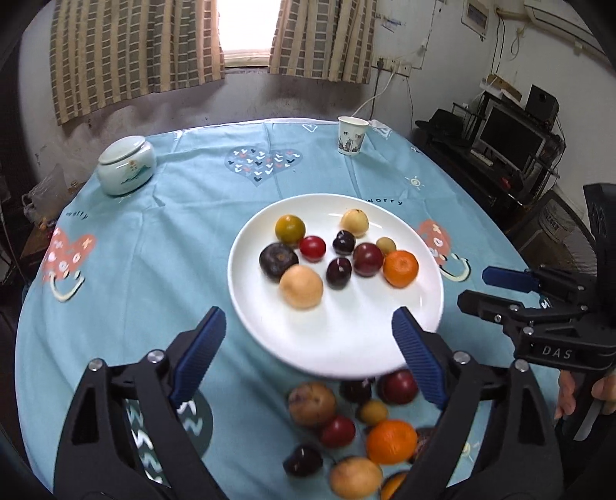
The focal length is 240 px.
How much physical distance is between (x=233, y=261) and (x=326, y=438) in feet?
0.658

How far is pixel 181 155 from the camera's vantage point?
0.459 m

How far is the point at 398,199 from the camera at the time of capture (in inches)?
16.60

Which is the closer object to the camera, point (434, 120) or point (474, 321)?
point (474, 321)

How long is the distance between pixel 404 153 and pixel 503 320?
542 mm

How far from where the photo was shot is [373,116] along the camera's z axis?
1.123 meters

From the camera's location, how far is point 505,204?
0.781 metres

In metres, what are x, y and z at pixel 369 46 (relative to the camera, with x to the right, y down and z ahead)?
(0.274, -0.874, 0.747)

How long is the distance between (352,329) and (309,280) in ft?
0.234

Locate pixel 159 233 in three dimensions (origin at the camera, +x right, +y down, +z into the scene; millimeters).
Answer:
(-220, -16, 304)

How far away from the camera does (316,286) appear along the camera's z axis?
0.789ft

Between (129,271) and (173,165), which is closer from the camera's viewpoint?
(129,271)

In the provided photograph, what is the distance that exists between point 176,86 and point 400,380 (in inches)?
43.22

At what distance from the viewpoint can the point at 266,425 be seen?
0.166 meters

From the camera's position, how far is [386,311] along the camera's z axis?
0.259m

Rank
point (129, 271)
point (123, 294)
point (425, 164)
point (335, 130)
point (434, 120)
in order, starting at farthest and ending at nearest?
point (434, 120)
point (335, 130)
point (425, 164)
point (129, 271)
point (123, 294)

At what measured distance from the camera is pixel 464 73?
948 mm
